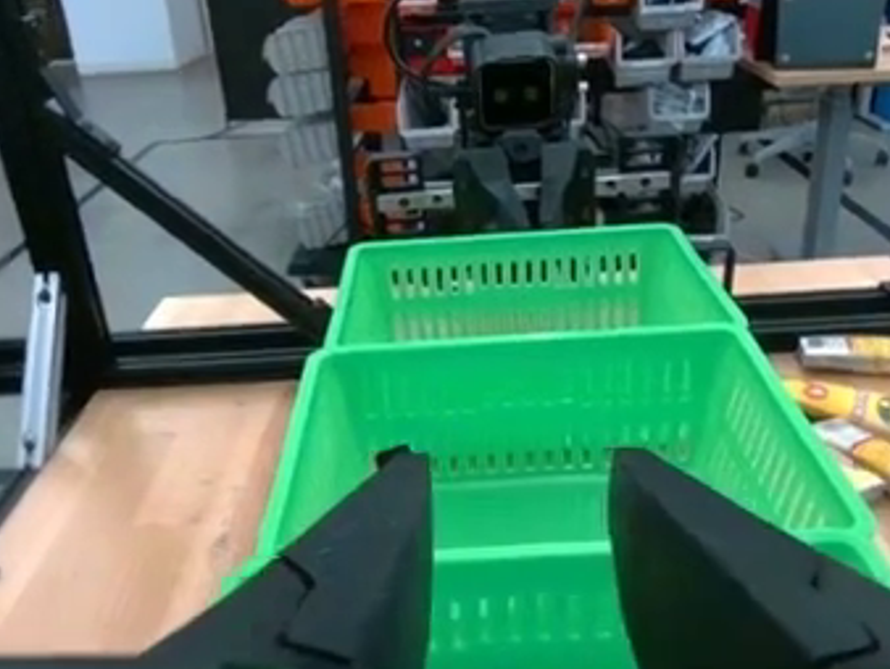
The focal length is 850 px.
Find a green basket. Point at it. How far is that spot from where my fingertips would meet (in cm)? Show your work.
Where the fingertips would meet: at (518, 481), depth ≈ 10.9 cm
Green basket: at (575, 280), depth ≈ 39.8 cm
Ahead = object depth - fingertip depth = 39.8 - 10.9 = 28.9 cm
Right of the fingertips ≈ 5.5 cm
Down from the fingertips ≈ -4.5 cm
Straight-line distance = sqrt(ahead^2 + right^2 + down^2) = sqrt(28.9^2 + 5.5^2 + (-4.5)^2) = 29.8 cm
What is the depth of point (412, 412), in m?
0.31
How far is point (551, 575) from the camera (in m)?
0.21
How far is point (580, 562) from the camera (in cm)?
21.1
